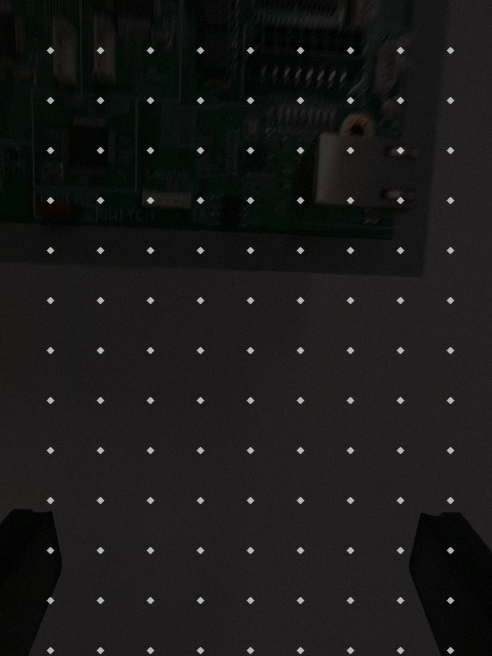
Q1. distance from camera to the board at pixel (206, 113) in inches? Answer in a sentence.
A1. The depth of the board at pixel (206, 113) is 4.1 in.

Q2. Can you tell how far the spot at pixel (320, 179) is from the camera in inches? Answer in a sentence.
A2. The spot at pixel (320, 179) appears at a camera distance of 3.8 in.

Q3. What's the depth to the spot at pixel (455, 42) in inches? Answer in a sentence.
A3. The scene depth at the spot at pixel (455, 42) is 9.3 in.

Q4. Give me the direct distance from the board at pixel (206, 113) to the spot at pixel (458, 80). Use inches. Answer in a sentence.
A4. The segment joining the board at pixel (206, 113) and the spot at pixel (458, 80) has a length of 8.4 in.

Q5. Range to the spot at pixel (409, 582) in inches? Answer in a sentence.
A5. The scene depth at the spot at pixel (409, 582) is 10.5 in.

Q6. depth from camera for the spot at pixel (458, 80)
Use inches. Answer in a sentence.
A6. The camera is separated from the spot at pixel (458, 80) by 9.4 in.

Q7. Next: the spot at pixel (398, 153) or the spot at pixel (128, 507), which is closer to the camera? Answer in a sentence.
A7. When the spot at pixel (398, 153) and the spot at pixel (128, 507) are compared by distance to the camera, the closer is the spot at pixel (398, 153).

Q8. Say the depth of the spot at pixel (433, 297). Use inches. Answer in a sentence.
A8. The scene depth at the spot at pixel (433, 297) is 9.9 in.

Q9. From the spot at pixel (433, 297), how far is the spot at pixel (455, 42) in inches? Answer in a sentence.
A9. From the spot at pixel (433, 297) to the spot at pixel (455, 42) it is 6.0 in.

